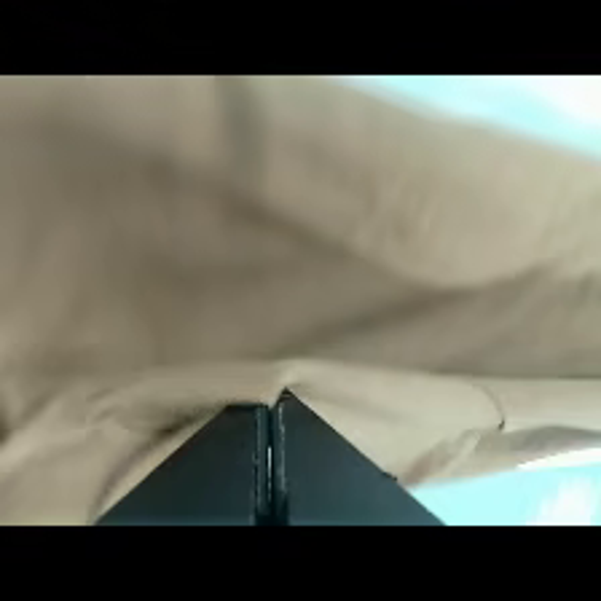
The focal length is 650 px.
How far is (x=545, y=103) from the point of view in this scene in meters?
0.317

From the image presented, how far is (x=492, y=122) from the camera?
0.303 metres

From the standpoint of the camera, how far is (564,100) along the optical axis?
323 millimetres

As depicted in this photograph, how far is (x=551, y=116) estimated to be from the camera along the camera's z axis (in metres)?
0.322

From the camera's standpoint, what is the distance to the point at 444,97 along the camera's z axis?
0.928ft

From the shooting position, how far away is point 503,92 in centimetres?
30.0

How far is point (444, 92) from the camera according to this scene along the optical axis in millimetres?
282
